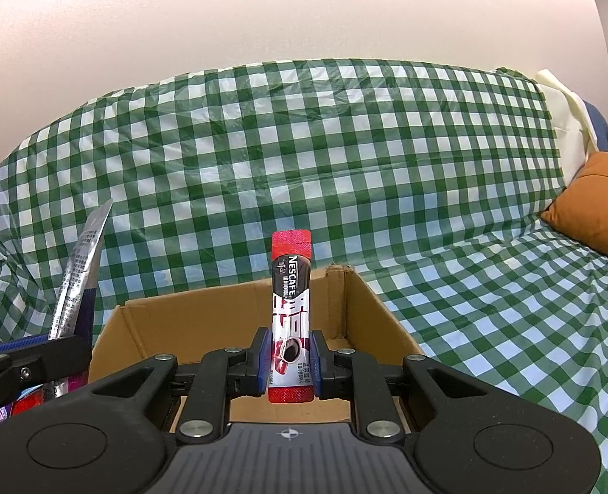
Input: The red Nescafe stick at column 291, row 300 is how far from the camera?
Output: 14.1 cm.
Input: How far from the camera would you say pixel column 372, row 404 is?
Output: 6.5 cm.
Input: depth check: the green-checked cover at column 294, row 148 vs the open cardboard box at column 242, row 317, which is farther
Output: The green-checked cover.
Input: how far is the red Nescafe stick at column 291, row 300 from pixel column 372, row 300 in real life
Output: 18.3 cm.
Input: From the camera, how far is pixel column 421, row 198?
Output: 61.4 cm.
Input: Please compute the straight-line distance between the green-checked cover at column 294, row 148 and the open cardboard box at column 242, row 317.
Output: 34.1 cm.
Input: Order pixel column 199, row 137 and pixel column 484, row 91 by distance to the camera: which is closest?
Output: Pixel column 199, row 137.
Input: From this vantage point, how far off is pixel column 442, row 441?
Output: 4.8 cm.
